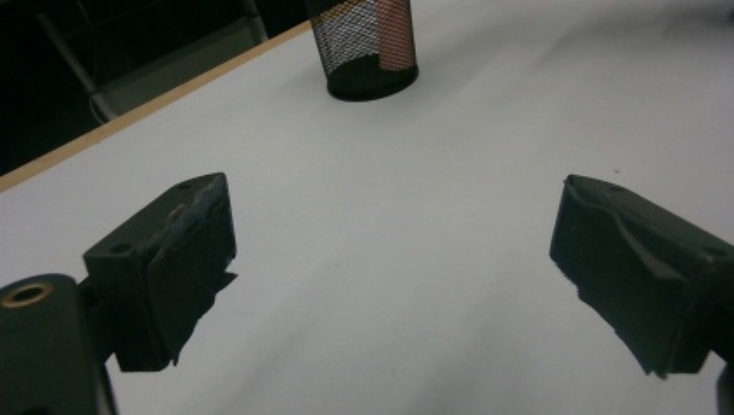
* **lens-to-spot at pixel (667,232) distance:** 6.5 centimeters
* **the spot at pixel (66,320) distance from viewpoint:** 5.8 centimeters
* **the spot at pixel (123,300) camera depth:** 6.8 centimeters
